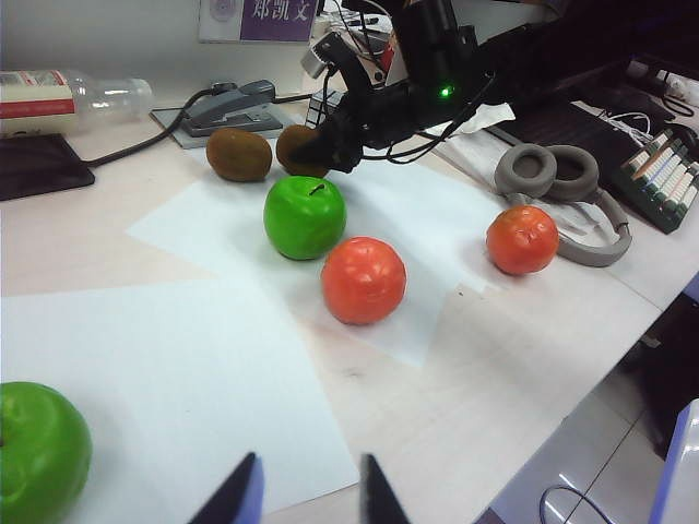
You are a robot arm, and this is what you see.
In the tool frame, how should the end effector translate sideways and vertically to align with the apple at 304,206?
left: 4.4 cm, down: 9.4 cm
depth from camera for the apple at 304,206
around 45.1 cm
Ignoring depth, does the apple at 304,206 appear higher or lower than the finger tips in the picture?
higher
